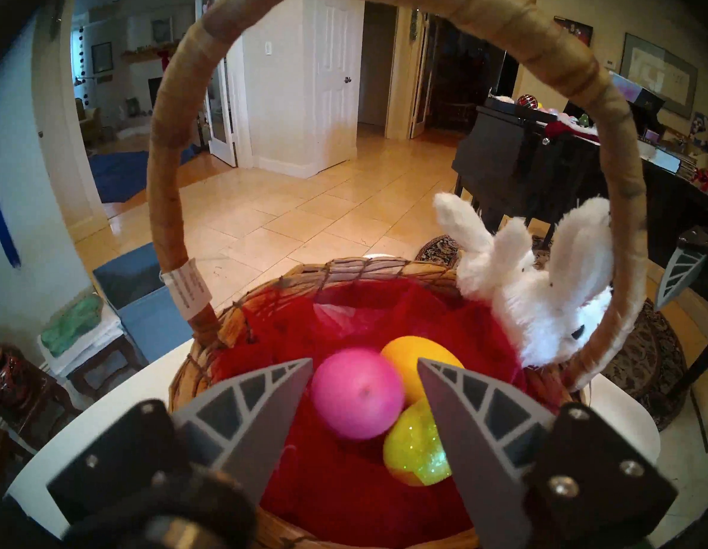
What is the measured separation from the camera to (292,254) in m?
1.86

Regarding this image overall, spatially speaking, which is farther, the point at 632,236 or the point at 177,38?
the point at 177,38

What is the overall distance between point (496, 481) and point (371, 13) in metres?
4.92

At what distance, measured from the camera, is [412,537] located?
101mm

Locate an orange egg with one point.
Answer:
(416, 354)

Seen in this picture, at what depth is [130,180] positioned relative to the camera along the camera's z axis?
9.187ft

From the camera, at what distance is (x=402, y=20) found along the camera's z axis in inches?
138.73

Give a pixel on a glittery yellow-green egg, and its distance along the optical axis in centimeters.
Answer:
(414,450), 11.3 centimeters

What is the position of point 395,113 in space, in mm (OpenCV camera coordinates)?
(626, -2470, 4295)

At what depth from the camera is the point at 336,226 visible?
221.4 cm

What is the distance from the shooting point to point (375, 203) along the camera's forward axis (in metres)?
2.58

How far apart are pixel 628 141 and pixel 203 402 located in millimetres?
143

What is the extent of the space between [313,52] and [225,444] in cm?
316.8

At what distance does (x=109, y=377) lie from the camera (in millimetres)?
982

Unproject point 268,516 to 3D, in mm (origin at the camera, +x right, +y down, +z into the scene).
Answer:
(-34, 94, 99)

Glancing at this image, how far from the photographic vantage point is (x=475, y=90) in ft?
12.91

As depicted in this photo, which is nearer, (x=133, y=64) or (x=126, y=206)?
(x=126, y=206)

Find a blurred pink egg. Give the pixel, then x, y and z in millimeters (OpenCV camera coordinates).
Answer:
(356, 394), at (1, 51, 120)

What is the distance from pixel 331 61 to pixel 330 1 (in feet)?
1.85
